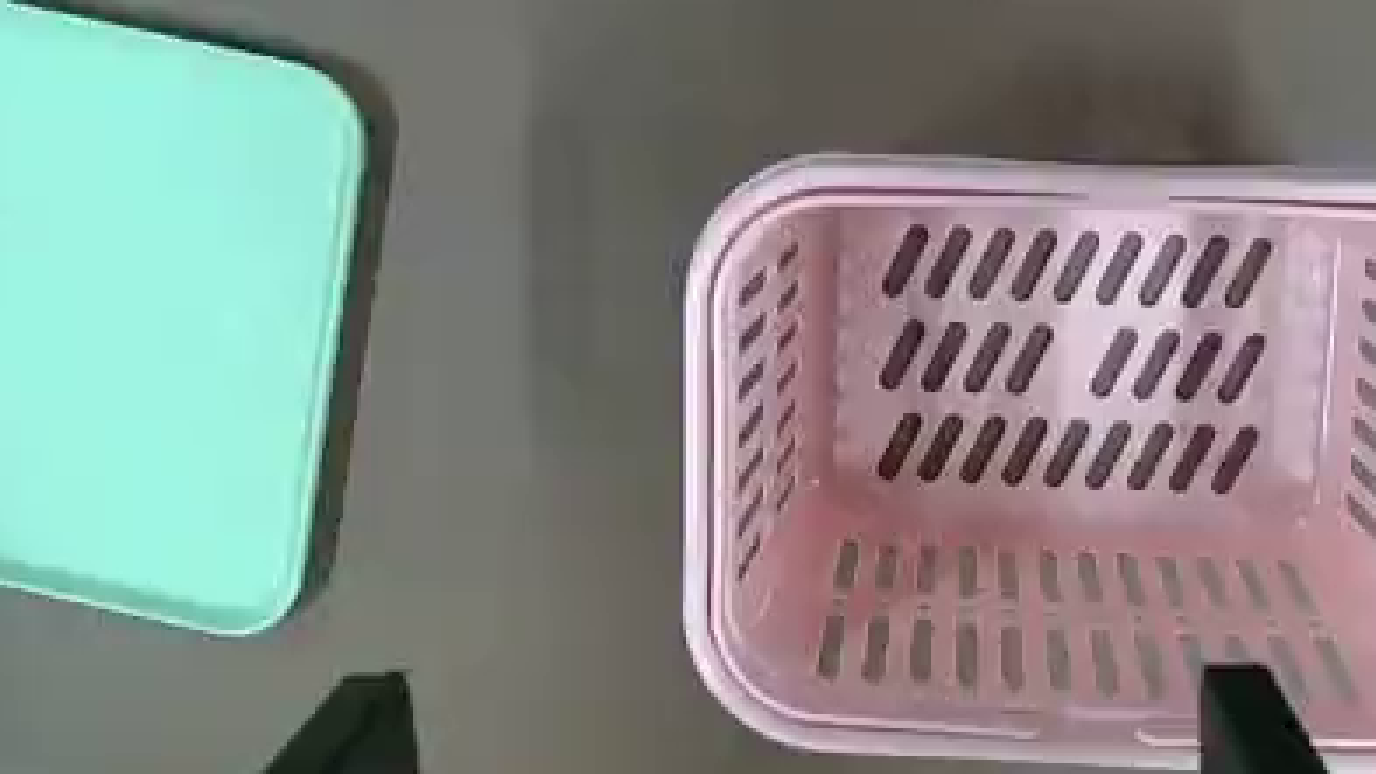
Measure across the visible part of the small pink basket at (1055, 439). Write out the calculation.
Physical size ~ 19.8 cm
Opposite edges: (1101, 761), (1126, 170)
Size in pixels = sqrt((1126 - 1101)**2 + (761 - 170)**2) = 592 px
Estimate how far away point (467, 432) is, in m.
0.606
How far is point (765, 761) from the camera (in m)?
0.619
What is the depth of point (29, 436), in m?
0.613
